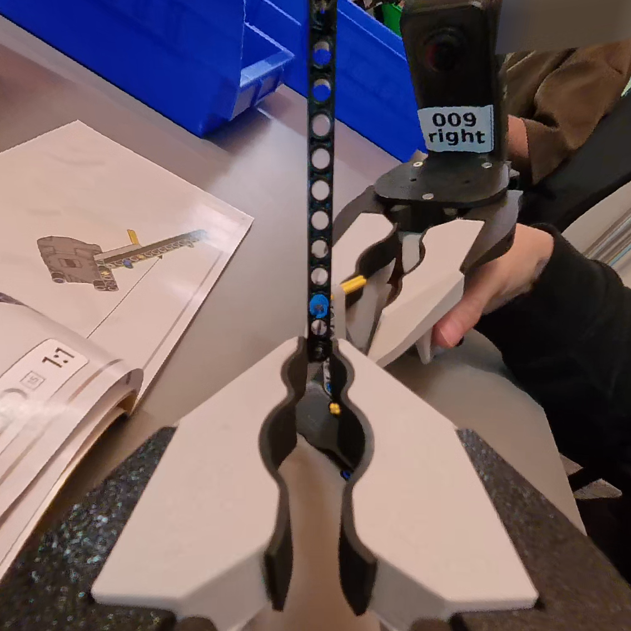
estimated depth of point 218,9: 13 in.
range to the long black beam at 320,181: 5 in.
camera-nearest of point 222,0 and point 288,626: Point 288,626.
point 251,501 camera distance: 3 in.
